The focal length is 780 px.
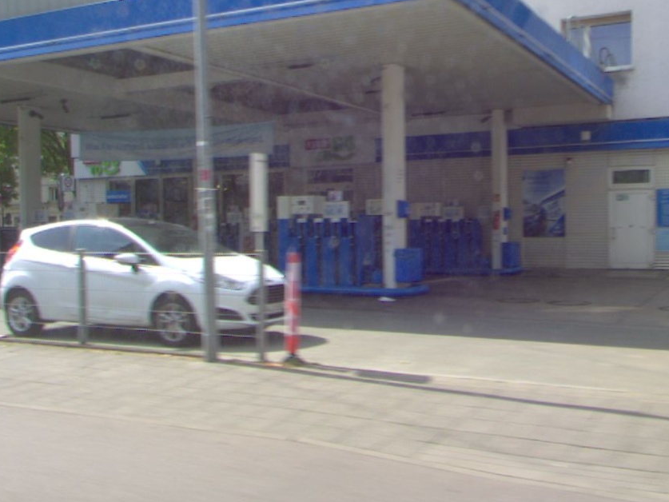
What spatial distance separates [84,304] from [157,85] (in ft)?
32.6

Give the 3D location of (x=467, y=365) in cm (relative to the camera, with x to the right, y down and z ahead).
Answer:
(133, 110, 771)

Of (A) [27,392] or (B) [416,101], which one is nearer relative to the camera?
(A) [27,392]

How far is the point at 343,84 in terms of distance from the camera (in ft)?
56.0

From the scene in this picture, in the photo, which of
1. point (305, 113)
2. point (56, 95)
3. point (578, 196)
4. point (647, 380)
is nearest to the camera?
point (647, 380)

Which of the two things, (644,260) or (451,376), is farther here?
(644,260)

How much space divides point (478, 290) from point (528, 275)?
4.01 meters

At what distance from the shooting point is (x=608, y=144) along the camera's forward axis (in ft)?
64.8

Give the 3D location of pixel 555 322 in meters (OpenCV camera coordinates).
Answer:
(3.35, 1.03, 11.59)

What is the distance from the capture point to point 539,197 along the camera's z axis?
20942 millimetres

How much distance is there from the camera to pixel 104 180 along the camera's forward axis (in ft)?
95.8

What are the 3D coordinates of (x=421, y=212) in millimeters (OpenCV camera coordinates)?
(2466, -1042, 21755)

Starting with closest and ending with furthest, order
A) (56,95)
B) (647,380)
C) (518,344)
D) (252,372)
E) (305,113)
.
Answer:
(647,380), (252,372), (518,344), (56,95), (305,113)

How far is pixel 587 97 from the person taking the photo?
1800 centimetres

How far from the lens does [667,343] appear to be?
30.4ft

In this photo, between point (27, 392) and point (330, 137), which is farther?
point (330, 137)

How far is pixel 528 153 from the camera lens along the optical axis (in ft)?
68.5

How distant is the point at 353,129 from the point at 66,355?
15927 millimetres

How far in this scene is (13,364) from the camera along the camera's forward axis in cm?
843

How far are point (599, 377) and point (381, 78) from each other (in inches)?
416

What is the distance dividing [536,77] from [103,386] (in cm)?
1177

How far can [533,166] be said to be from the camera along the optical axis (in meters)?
21.0

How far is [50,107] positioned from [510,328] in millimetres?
14531
